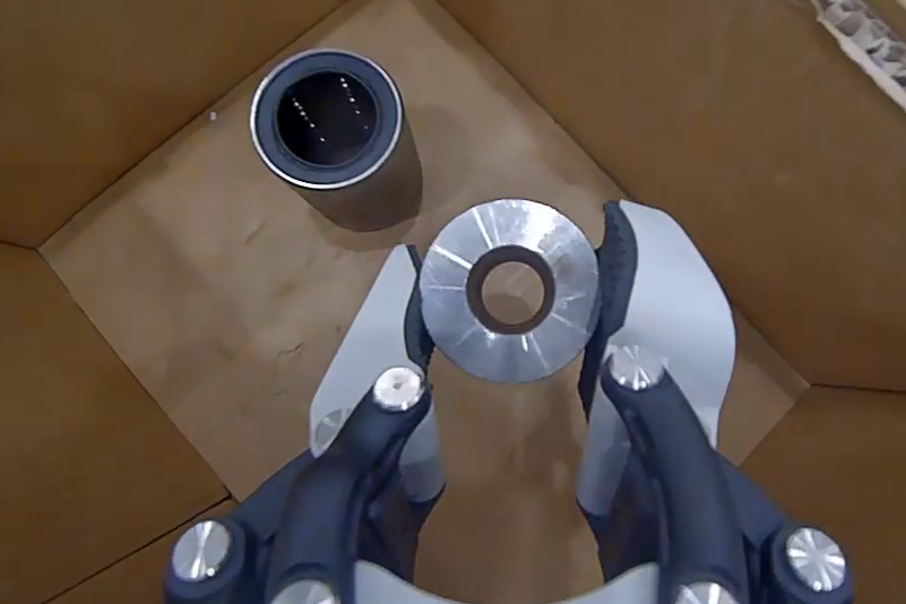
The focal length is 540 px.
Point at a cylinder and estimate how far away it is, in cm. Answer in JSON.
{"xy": [329, 121], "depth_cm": 20.1}
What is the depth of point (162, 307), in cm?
23.1
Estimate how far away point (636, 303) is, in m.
0.090
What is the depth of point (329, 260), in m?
0.240
